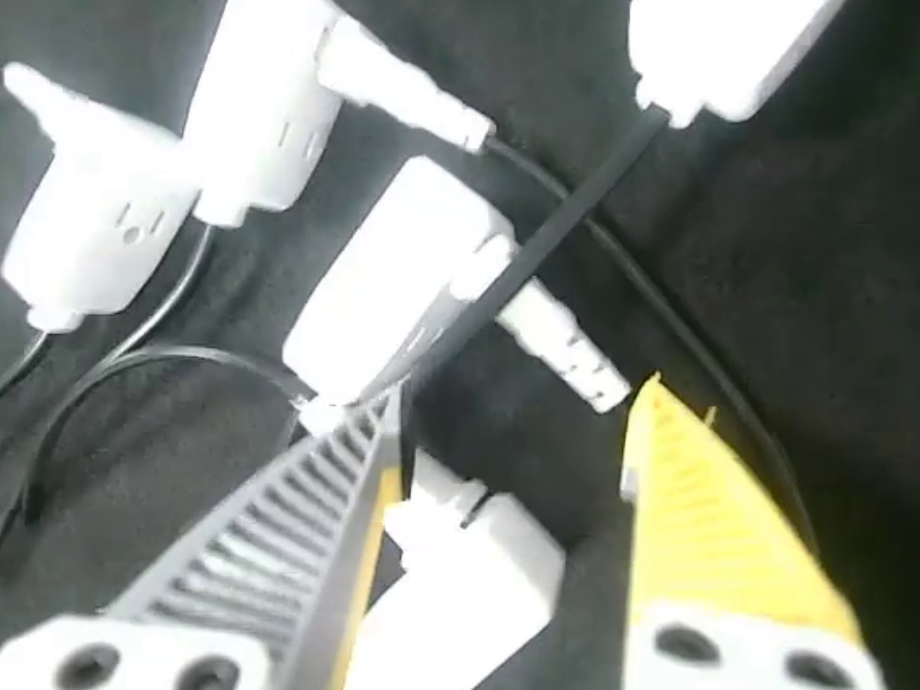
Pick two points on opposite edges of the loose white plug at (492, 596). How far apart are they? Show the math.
Real span ≈ 3.0 cm
Edge pixels: (403, 575), (553, 611)
Apparent span = √((553 − 403)² + (611 − 575)²) = 154 px
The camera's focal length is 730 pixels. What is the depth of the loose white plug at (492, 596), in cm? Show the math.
Distance from the camera = focal length × real span ÷ apparent span = 730 × 3.0 ÷ 154 = 14.2 cm
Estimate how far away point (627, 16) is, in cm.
15.9
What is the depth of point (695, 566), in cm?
8.7
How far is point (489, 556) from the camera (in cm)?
13.9
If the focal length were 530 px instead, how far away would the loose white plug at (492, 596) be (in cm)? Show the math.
Distance from the camera = focal length × real span ÷ apparent span = 530 × 3.0 ÷ 154 = 10.3 cm
